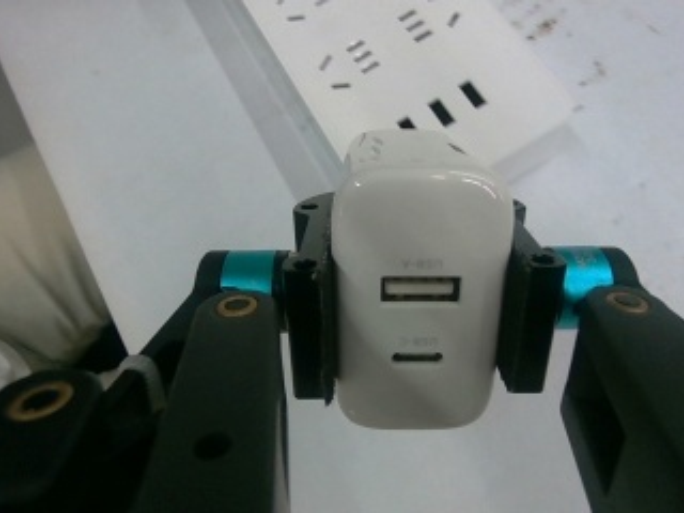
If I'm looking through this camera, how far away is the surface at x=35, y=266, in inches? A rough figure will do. 16 inches
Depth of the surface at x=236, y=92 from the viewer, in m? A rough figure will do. 0.24 metres
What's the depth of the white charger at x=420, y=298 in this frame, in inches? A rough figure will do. 4 inches
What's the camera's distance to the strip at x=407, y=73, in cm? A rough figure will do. 18 centimetres
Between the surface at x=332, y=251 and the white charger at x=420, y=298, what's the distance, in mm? 19 millimetres
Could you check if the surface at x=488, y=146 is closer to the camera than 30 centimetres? Yes
